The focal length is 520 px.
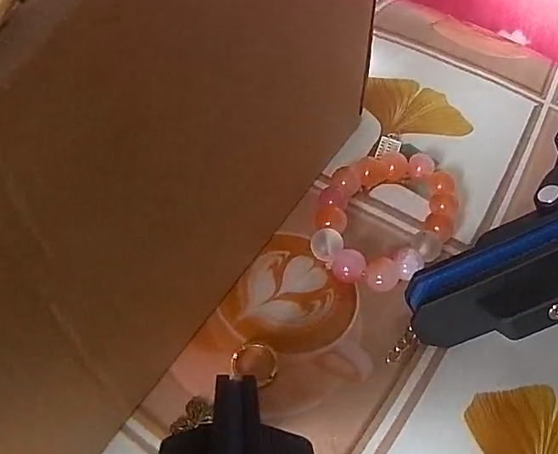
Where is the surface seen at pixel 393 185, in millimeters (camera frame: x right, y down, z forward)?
(40, -15, 178)

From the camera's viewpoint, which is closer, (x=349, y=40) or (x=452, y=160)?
(x=349, y=40)

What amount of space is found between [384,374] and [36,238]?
99 millimetres

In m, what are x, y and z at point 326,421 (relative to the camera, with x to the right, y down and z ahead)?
(0.013, 0.050, 0.128)

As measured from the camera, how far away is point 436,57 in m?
0.23

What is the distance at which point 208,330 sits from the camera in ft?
0.48

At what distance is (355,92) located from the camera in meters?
0.18

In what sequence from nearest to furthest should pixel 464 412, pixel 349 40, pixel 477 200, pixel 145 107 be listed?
1. pixel 145 107
2. pixel 464 412
3. pixel 349 40
4. pixel 477 200

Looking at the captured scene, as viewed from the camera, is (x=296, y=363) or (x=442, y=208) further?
(x=442, y=208)

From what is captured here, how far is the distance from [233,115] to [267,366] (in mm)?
68

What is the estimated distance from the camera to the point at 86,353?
0.317 ft

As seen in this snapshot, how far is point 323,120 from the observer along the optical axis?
0.16 m

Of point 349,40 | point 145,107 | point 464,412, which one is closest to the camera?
point 145,107

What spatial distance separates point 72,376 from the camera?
95 millimetres

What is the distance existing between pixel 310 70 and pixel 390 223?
0.06 meters

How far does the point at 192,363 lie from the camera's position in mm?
139

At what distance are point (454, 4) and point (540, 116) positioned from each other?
0.440 ft

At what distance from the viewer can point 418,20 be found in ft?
0.82

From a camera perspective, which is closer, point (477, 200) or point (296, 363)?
point (296, 363)

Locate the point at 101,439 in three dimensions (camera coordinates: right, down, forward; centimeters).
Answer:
(-4.4, 5.3, 11.8)

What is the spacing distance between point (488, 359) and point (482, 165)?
8.1 cm

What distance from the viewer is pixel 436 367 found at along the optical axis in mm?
137
